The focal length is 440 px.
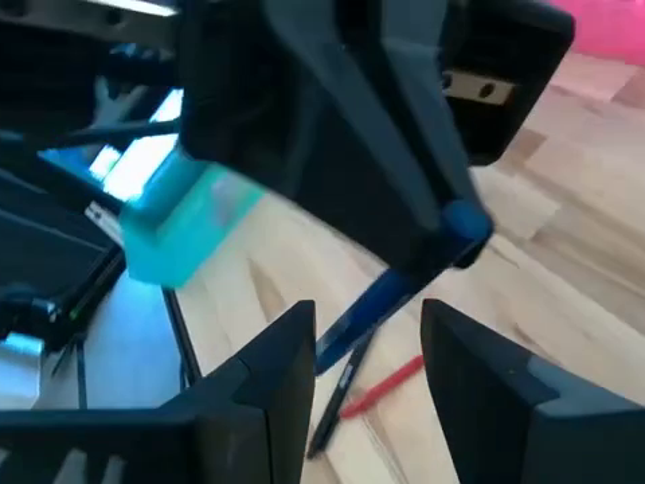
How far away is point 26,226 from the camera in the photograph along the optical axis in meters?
2.457

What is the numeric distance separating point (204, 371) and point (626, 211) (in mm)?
426

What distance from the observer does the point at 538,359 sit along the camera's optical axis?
0.074 meters

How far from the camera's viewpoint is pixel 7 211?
2419mm

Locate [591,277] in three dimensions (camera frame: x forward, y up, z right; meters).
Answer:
(0.283, -0.023, 0.178)

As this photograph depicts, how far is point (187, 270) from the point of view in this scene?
0.599m

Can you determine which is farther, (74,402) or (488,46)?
(74,402)

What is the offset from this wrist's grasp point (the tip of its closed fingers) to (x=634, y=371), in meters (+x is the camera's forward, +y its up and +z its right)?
(0.137, -0.056, 0.168)

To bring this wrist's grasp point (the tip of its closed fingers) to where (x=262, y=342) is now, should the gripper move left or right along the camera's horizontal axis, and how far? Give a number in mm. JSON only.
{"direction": "left", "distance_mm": 24}

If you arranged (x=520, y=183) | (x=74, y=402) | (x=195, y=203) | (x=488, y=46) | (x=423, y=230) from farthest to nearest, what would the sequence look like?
(x=74, y=402)
(x=195, y=203)
(x=520, y=183)
(x=488, y=46)
(x=423, y=230)

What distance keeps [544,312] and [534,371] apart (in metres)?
0.252

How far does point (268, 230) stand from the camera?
53.3 cm

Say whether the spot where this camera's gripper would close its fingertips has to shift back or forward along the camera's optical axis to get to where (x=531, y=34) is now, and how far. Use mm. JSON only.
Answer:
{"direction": "forward", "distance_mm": 39}

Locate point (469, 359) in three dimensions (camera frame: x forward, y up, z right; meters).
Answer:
(0.077, -0.021, 0.026)

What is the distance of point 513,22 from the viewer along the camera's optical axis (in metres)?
0.145

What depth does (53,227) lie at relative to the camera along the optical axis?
2555mm

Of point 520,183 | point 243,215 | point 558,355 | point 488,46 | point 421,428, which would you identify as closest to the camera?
point 488,46

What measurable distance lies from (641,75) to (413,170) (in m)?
0.346

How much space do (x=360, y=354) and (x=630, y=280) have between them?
0.661ft

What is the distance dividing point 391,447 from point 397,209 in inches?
11.27

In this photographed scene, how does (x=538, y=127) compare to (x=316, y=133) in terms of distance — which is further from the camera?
(x=538, y=127)

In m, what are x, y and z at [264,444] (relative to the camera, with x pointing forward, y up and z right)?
(0.056, -0.026, -0.007)

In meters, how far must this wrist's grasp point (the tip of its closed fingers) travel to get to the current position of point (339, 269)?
0.319

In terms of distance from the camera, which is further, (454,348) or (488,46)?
(488,46)

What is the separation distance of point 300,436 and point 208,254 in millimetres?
531

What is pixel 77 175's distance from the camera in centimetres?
63.8

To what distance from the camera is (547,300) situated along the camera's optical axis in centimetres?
29.4
